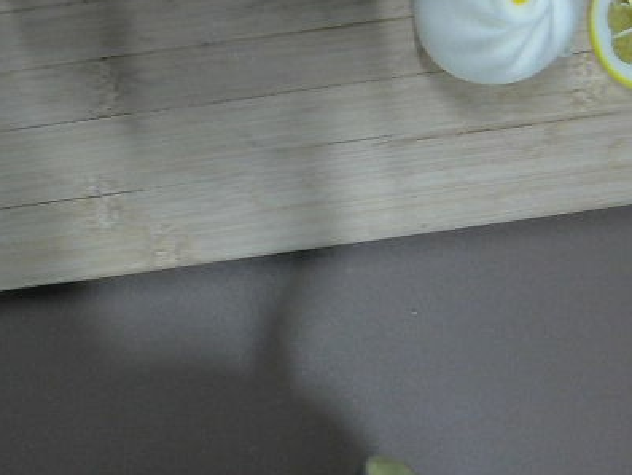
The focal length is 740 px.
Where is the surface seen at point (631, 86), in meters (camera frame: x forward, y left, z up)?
(0.300, -0.124, 0.060)

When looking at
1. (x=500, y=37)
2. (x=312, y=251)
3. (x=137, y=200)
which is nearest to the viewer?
(x=500, y=37)

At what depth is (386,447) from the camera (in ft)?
1.103

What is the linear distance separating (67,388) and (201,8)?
0.566ft

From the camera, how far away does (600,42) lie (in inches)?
11.59

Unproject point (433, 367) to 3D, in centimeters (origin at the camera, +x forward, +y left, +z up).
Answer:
(33.0, -5.1, -5.7)

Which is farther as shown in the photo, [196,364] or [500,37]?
[196,364]

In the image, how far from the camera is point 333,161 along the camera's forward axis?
0.298 metres

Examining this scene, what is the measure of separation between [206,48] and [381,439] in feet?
0.610

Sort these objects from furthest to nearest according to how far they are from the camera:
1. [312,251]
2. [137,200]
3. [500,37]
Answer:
1. [312,251]
2. [137,200]
3. [500,37]

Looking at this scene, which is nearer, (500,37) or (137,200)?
(500,37)

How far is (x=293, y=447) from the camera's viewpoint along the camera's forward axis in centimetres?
33.3

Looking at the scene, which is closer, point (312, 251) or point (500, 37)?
point (500, 37)

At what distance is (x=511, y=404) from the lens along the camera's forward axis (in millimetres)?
336

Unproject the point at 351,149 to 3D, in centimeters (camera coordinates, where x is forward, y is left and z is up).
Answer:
(29.7, -1.4, 3.6)

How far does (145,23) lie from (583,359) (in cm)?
23.4

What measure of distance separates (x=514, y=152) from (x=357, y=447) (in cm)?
14.5

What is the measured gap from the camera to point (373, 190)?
0.301m

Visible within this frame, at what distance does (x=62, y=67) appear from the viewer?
281 mm

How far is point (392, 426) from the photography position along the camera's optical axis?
334 millimetres

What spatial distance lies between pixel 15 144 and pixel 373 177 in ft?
0.475

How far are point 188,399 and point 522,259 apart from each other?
0.515 ft

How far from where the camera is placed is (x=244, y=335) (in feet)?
1.053
